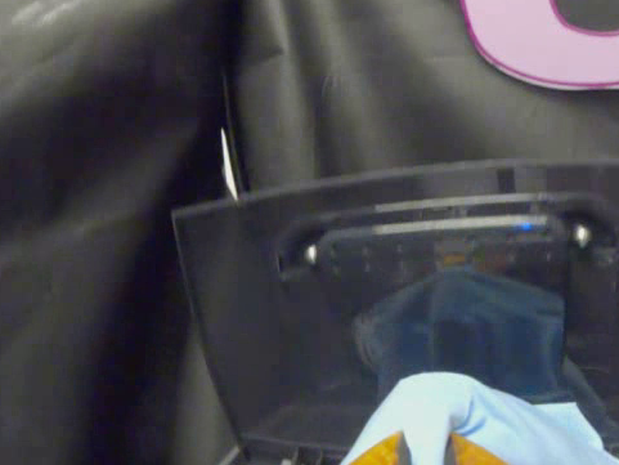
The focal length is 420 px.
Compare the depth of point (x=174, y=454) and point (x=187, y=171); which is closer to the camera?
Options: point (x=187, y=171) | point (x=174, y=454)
point (x=174, y=454)
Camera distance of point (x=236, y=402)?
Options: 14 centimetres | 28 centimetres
28 centimetres
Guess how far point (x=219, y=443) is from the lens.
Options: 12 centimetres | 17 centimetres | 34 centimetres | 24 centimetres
34 centimetres
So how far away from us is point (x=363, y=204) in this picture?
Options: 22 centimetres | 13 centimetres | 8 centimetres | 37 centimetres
22 centimetres
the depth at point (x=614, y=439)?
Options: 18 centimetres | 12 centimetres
18 centimetres
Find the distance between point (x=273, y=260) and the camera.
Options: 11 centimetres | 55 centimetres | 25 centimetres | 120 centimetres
25 centimetres
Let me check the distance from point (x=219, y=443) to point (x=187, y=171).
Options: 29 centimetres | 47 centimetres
29 centimetres
